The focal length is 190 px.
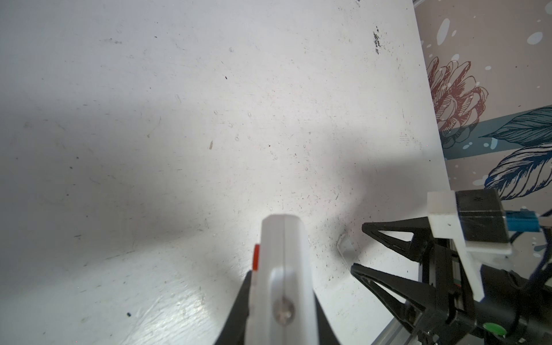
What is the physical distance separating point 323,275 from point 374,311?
5.00 inches

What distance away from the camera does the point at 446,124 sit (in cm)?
60.3

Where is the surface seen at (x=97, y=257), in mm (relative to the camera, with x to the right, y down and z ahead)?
(-123, 58, 135)

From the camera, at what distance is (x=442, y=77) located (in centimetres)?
60.1

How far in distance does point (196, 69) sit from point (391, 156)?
377mm

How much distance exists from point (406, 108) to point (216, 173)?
481 millimetres

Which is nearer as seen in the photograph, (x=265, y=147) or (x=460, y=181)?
(x=265, y=147)

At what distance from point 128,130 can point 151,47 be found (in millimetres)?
74

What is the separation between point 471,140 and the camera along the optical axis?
0.560 meters

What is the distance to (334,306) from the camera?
9.88 inches

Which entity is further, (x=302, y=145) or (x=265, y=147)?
(x=302, y=145)

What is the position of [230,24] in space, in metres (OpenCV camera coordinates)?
(-0.051, -0.153, 0.220)

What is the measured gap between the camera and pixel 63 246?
0.127 m

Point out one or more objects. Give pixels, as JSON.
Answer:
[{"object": "orange-red button", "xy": [256, 256]}]

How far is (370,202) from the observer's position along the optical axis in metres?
0.327

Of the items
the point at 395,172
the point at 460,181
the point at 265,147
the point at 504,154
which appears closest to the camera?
the point at 265,147

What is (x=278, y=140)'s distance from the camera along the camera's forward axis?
0.776 ft

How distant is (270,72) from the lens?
24.4 cm
